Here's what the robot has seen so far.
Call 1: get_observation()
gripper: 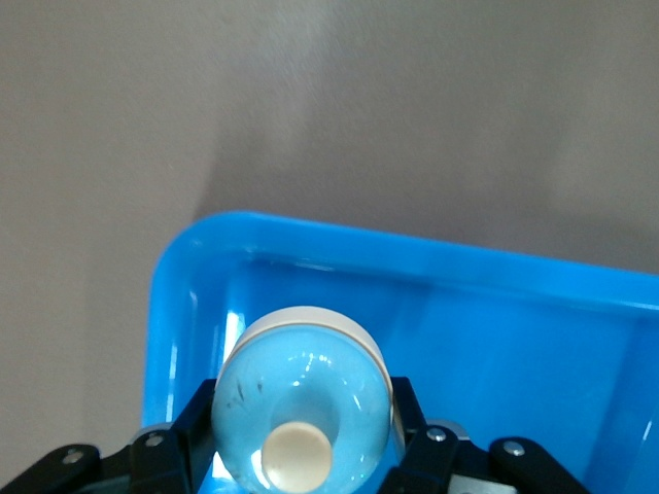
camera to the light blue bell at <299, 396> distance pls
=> Estimated at 0.11 m.
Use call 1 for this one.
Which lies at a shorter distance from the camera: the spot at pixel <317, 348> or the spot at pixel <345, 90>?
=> Pretty sure it's the spot at pixel <317, 348>.
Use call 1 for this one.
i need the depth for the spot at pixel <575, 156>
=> I'd say 0.17 m.
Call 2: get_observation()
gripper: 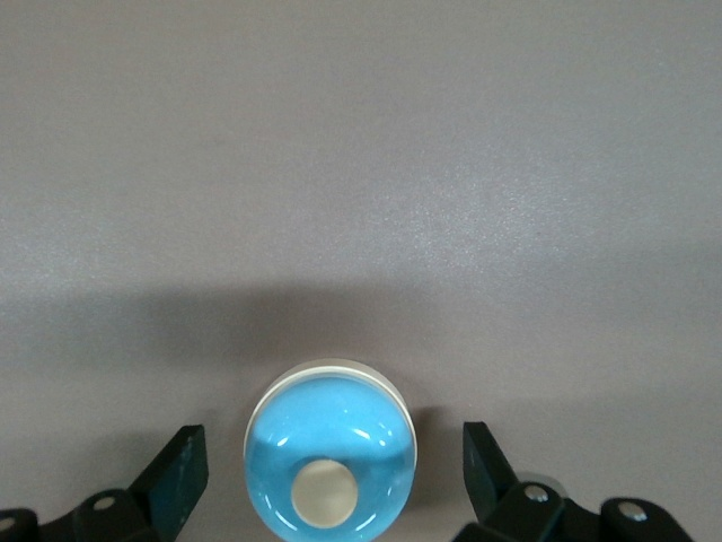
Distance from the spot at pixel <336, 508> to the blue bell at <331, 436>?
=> roughly 0.02 m
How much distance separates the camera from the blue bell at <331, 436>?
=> It's 0.14 m away.
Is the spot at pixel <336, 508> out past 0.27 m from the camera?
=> no
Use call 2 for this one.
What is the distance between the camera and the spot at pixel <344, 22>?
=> I'd say 0.17 m.
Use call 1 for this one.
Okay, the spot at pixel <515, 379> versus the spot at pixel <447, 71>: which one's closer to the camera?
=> The spot at pixel <447, 71> is nearer the lens.
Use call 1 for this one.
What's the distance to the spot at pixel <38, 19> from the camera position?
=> Around 0.16 m.
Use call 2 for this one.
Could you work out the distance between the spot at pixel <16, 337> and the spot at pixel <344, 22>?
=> They're about 0.18 m apart.
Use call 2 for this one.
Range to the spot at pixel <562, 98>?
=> Looks like 0.17 m.
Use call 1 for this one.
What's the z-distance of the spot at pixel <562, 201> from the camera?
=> The depth is 0.18 m.
